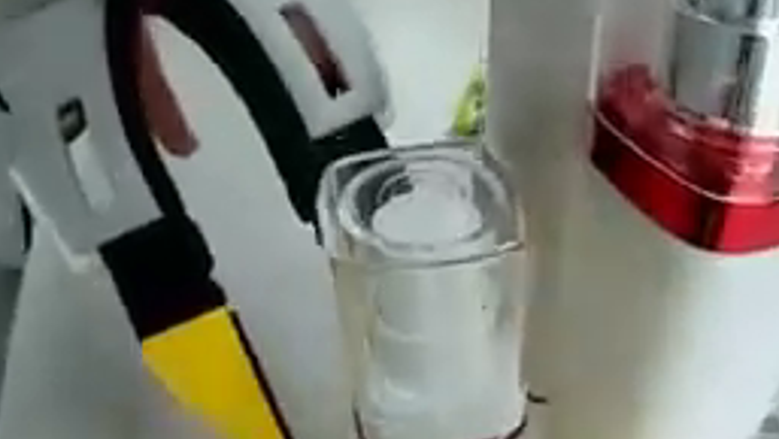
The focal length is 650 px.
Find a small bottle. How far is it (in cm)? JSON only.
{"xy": [416, 219], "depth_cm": 8.6}
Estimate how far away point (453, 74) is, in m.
0.421
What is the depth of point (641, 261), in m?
0.090
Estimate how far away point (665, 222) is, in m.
0.083
